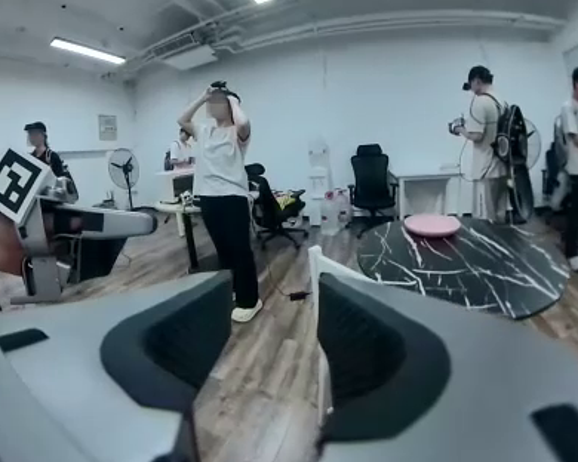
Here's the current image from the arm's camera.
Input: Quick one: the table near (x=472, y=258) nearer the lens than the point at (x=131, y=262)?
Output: Yes.
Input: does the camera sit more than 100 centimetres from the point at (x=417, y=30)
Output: Yes.
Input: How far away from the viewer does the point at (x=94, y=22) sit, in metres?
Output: 1.696 metres, roughly.
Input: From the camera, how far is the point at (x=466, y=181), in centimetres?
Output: Close to 265.6 centimetres.
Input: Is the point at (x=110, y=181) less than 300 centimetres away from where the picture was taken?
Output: No.
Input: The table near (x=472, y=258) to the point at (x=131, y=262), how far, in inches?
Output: Best guess: 113.2 inches.
